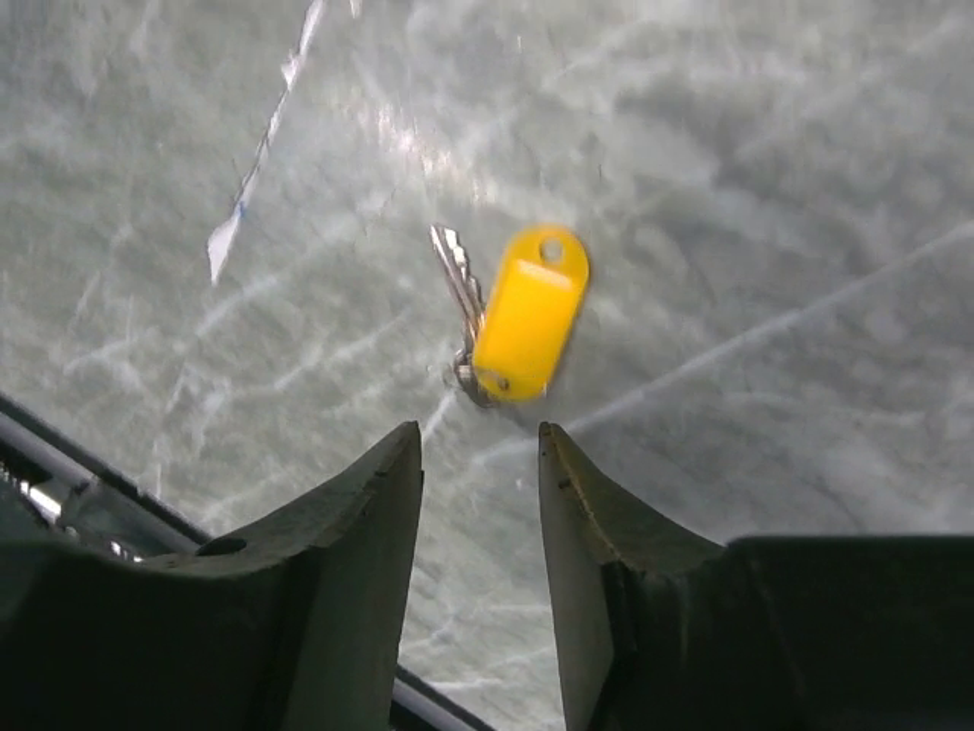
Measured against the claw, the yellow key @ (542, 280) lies right.
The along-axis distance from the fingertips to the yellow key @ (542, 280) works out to 1.2 in.
